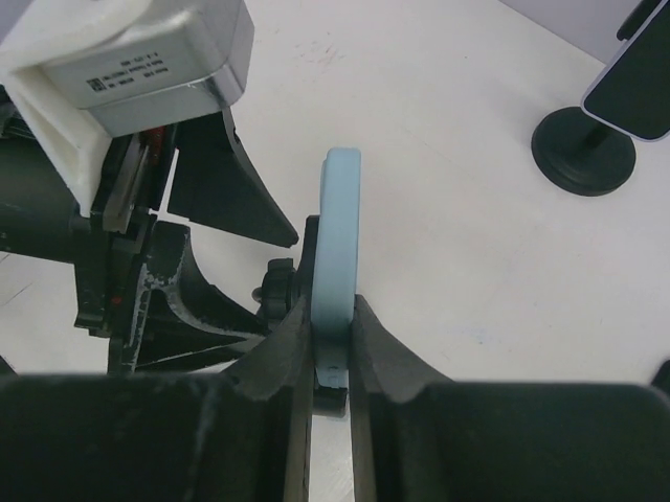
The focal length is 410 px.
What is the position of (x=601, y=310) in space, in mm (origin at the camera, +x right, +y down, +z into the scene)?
(264, 53, 402)

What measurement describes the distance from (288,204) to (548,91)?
0.351 m

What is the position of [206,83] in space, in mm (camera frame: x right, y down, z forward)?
(-34, -46, 107)

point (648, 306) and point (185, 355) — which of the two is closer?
point (185, 355)

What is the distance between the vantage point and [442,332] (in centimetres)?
38.9

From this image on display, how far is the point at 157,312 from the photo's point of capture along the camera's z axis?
0.165 metres

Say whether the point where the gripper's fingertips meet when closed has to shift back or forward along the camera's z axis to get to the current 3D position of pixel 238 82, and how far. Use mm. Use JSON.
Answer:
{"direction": "back", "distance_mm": 37}

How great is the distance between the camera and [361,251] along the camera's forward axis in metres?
0.415

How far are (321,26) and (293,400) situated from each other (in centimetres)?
55.7

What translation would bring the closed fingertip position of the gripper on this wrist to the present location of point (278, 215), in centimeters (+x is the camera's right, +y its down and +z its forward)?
(-3.2, -4.1, 9.1)

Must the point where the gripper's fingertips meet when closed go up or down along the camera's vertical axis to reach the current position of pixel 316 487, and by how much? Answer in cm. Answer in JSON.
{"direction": "down", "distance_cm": 17.6}

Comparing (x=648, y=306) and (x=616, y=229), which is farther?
(x=616, y=229)

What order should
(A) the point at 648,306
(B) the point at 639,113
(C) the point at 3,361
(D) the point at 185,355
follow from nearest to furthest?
(D) the point at 185,355, (B) the point at 639,113, (C) the point at 3,361, (A) the point at 648,306

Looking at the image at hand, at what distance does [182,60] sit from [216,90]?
1.2 centimetres

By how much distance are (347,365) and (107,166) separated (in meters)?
0.099

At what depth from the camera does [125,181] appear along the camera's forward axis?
13.4cm

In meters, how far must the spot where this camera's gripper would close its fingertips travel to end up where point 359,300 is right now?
0.015

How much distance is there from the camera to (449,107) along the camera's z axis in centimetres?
48.4

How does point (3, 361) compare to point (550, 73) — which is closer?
point (3, 361)

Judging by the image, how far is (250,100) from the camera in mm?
477

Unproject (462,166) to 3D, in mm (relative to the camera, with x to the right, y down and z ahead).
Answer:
(141, -100, 455)

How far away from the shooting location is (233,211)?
9.17 inches

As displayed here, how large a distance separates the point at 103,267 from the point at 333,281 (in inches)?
3.54

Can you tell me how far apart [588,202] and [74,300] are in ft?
1.773

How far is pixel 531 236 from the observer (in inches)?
16.84

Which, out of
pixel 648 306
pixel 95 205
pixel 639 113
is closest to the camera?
pixel 95 205

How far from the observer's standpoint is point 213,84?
0.108 metres
